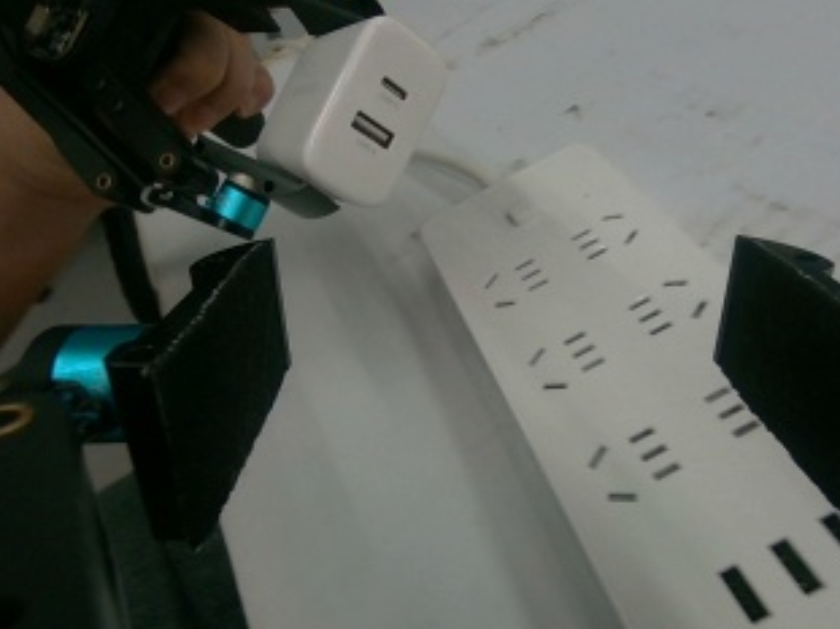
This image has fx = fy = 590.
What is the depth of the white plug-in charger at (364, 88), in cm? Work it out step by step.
Physical size ≈ 4.8 cm
Edges: (314, 181), (399, 25)
Apparent size = √((399 - 314)² + (181 - 25)²) = 178 px
Distance from the camera = focal length · physical size / apparent size = 590 · 4.8 / 178 = 15.9 cm
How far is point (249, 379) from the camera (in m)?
0.095
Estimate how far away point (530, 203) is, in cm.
25.1
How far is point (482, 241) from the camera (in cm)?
24.8
